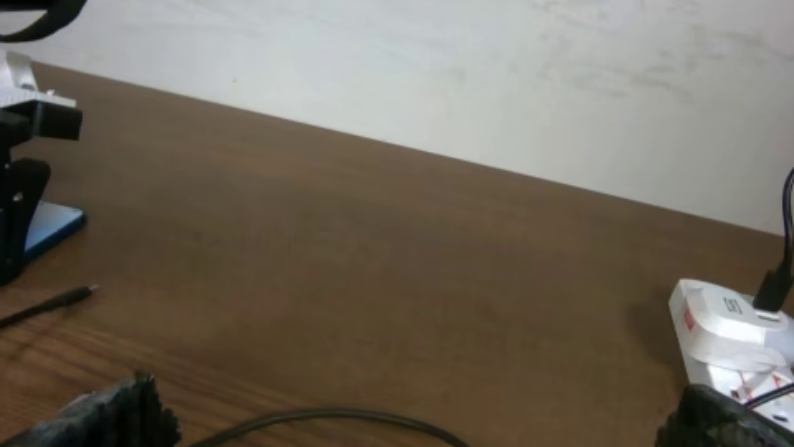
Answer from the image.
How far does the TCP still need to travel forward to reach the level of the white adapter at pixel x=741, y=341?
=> 0.196 m
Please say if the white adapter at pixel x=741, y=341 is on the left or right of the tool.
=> right
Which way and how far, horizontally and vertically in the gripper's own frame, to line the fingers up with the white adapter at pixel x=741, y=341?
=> right 0.197 m; down 0.140 m
